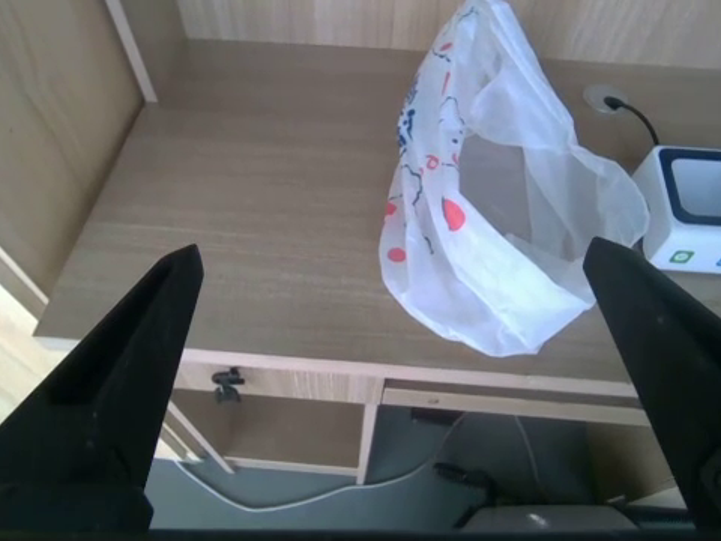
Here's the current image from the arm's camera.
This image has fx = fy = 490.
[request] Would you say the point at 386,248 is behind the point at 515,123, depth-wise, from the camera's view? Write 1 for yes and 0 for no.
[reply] 0
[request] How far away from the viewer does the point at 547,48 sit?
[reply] 0.645m
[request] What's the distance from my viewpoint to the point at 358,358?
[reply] 0.406m
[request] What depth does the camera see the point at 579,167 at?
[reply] 0.502m
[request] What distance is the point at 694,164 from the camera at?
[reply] 0.472m
